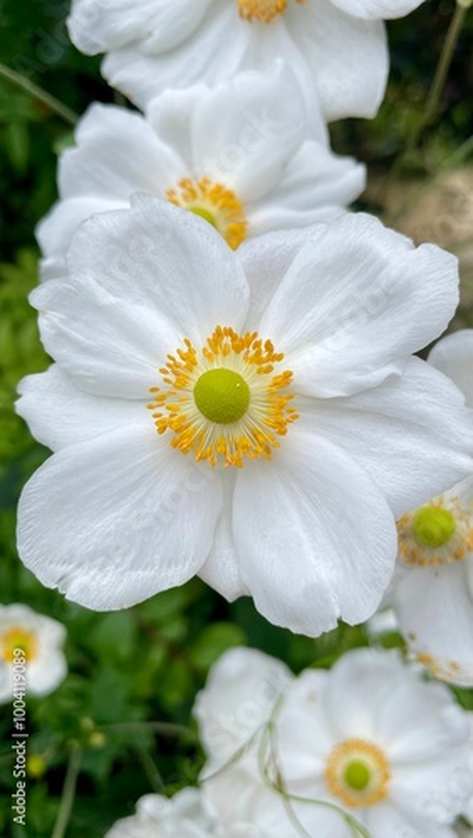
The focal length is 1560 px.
Query: In this photo, does pixel (x=180, y=248) lie less than 0.11m from the point the shot was taken from? Write 1 for yes and 0 for no.
Result: 0
Query: In this photo, does the yellow stamen ring located at (x=225, y=399) lie less than 0.1m from the point the shot was taken from? Write 1 for yes and 0 for no.
Result: 0
Query: In this photo, does the white petal located at (x=138, y=295) lie less than 0.1m from the point the shot was taken from? Write 1 for yes and 0 for no.
Result: 0
